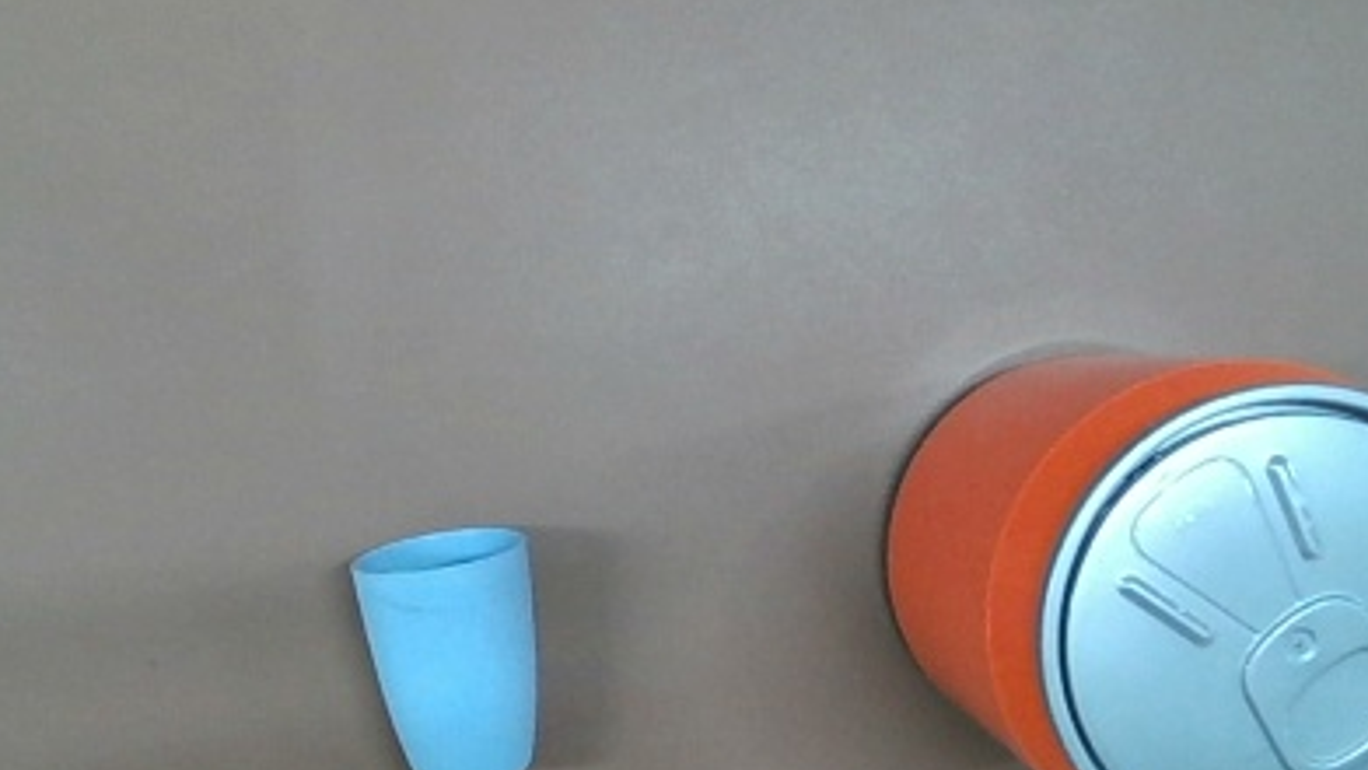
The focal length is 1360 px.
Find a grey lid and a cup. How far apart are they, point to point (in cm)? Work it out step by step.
Grey lid: pixel (1289, 603), depth ≈ 44.2 cm
Cup: pixel (442, 596), depth ≈ 57.8 cm
Gap in the image plane ≈ 29.5 cm
Depth gap = 57.8 − 44.2 = 13.6 cm
Total distance = √(gap in the image plane² + depth gap²) = √(29.5² + 13.6²) = 32.5 cm
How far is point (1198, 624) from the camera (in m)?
0.443
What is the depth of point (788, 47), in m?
0.617
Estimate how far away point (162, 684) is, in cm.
64.9
